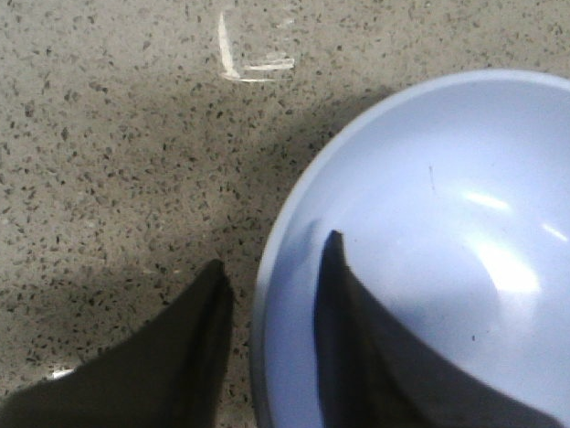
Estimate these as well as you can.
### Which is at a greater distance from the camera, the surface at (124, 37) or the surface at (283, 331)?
The surface at (124, 37).

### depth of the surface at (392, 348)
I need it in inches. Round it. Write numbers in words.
Three inches.

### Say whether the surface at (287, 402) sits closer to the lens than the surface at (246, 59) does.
Yes.

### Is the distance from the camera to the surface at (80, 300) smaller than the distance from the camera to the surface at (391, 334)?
No.

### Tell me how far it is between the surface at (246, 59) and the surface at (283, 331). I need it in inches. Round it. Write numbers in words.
Four inches.

